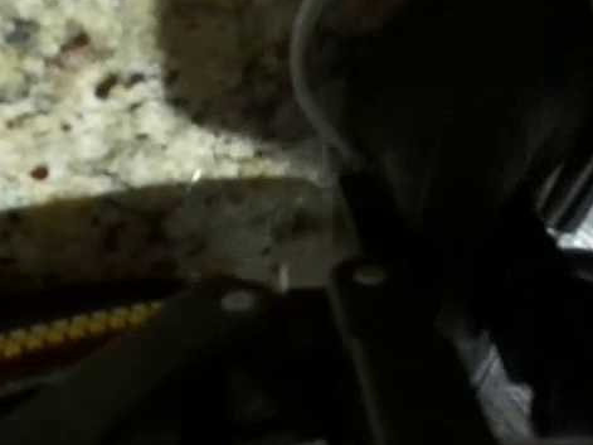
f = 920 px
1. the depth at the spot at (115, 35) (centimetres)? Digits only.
16.0
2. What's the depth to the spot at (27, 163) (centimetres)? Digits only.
16.5
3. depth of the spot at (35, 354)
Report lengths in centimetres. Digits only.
14.6
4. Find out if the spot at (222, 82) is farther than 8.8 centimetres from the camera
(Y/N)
Y
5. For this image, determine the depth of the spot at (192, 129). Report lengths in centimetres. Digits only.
17.6
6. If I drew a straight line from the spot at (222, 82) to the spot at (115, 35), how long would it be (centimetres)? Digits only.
2.3
